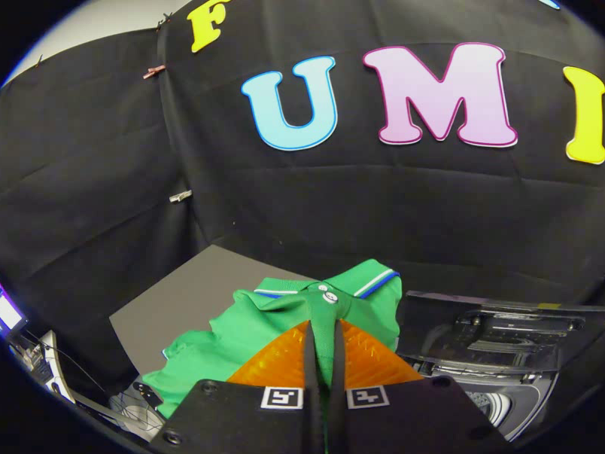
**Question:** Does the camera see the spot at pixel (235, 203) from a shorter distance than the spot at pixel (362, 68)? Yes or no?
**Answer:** no

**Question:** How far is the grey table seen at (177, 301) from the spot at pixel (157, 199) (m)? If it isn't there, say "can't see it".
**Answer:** 0.826 m

